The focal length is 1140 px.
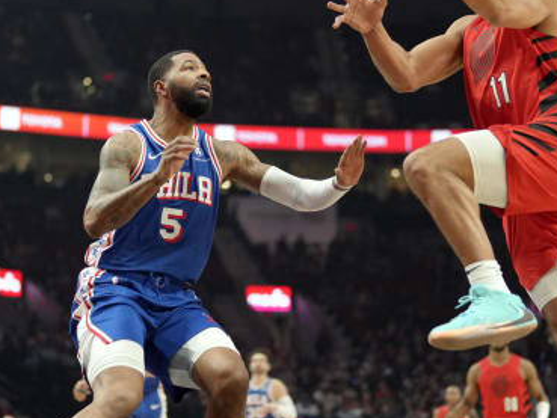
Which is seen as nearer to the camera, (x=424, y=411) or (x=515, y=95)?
(x=515, y=95)

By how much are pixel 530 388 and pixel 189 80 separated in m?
7.38

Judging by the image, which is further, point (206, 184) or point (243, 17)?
point (243, 17)

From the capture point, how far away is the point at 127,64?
3442 centimetres

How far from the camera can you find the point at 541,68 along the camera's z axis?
5313 mm

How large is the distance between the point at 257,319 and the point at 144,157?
87.6 ft

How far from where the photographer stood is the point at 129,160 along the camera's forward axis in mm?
6073

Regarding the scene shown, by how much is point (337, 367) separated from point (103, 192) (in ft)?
79.0

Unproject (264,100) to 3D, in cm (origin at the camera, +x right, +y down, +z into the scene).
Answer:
(-40, -324, 3407)

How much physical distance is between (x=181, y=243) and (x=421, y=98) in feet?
97.0

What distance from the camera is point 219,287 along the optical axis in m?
32.3

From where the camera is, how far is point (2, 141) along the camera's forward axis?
35.0 m

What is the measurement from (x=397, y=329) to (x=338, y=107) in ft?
25.6

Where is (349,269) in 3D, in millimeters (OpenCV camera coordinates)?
(2029, 1727, 32417)

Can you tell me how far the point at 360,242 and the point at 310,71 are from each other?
5.96 meters

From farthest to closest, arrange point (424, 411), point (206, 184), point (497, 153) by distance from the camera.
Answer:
point (424, 411) → point (206, 184) → point (497, 153)

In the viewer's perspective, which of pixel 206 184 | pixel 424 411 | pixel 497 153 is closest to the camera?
pixel 497 153

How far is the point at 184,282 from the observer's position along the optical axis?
243 inches

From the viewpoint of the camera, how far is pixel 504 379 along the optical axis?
12.4 meters

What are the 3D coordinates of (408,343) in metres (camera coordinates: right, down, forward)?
(3.36, 3.48, 29.29)

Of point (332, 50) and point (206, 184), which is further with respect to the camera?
point (332, 50)

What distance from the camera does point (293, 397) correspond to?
2652 cm

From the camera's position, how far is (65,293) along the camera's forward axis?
29820 millimetres
